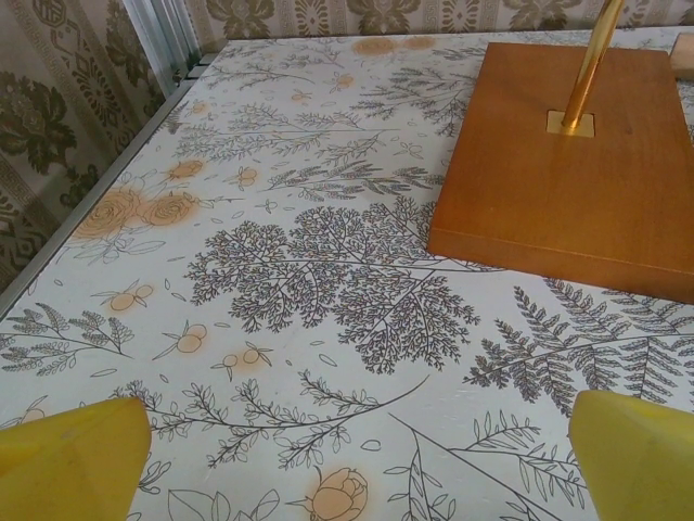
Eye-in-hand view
Query: right of the claw: the wooden board at (591, 211)? Yes or no?
Result: yes
Query: How far does the TCP still need to travel forward to reach the level of the wooden board at (591, 211)?
Result: Roughly 11.7 cm ahead of the tips.
